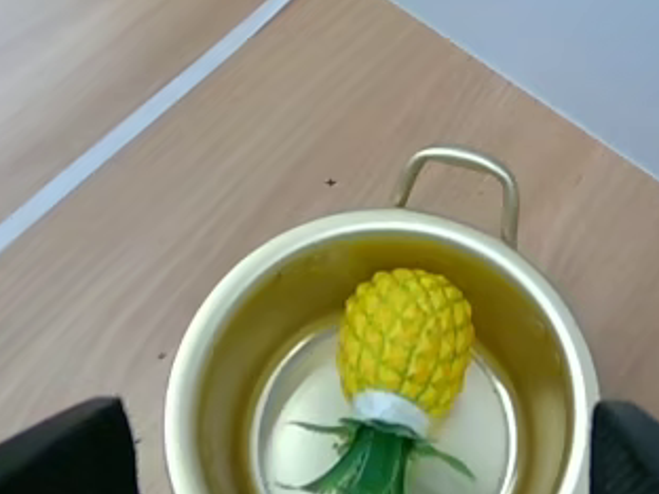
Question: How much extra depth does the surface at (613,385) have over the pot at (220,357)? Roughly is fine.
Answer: 49 mm.

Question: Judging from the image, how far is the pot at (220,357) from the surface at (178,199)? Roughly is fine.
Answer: 128 mm.

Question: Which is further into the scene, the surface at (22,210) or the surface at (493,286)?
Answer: The surface at (22,210).

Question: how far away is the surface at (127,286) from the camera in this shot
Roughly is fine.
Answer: 406 mm.

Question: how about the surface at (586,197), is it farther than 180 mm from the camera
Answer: Yes.

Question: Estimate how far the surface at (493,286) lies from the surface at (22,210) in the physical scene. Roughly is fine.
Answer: 241 mm.

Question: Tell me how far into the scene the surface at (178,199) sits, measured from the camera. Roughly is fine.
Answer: 422 mm.

